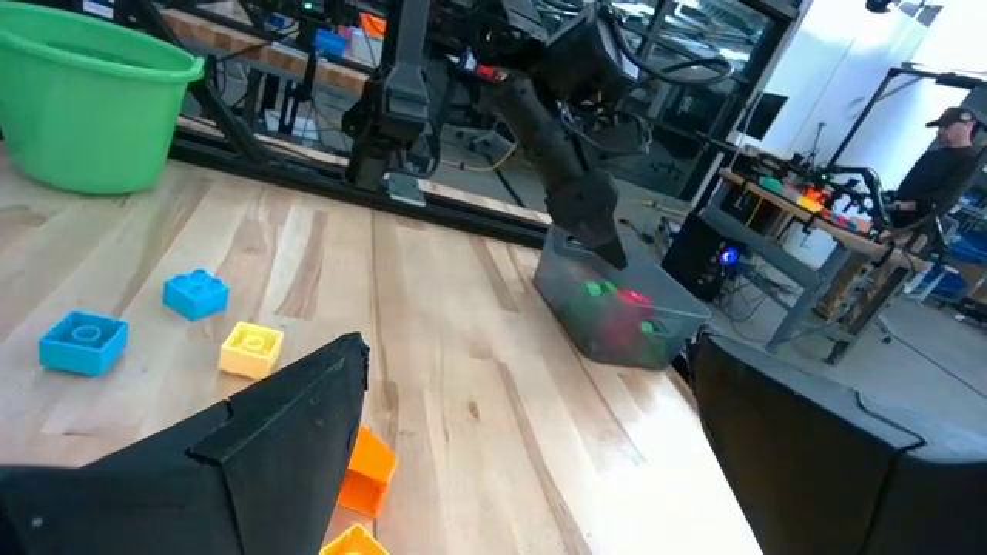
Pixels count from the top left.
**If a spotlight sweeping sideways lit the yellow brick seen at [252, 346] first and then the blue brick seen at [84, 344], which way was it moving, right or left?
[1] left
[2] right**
[1]

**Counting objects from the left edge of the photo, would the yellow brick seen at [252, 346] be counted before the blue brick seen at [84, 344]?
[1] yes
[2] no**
[2]

